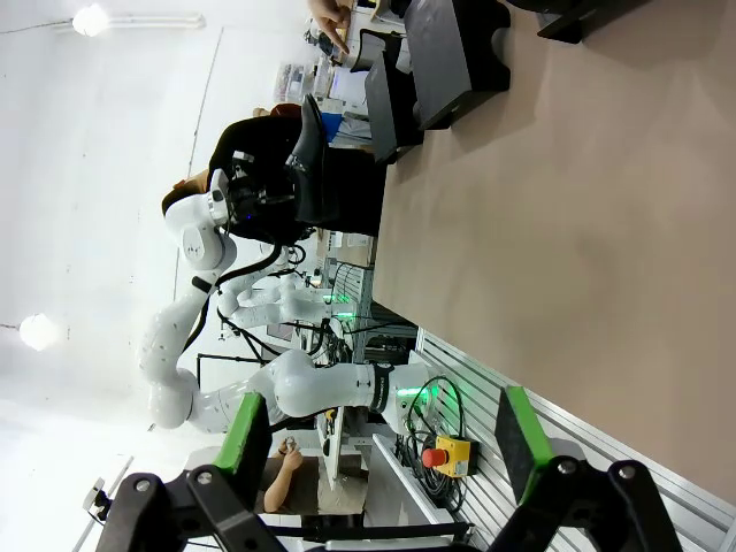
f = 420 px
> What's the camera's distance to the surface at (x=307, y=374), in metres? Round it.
0.96 m
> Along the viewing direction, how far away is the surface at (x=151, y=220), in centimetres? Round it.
438 cm
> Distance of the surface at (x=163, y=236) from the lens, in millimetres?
4428 mm
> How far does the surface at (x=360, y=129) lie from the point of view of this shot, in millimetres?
4119 mm
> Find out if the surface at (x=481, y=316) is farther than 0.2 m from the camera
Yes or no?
yes
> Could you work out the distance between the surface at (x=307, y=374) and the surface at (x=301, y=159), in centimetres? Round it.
49 cm
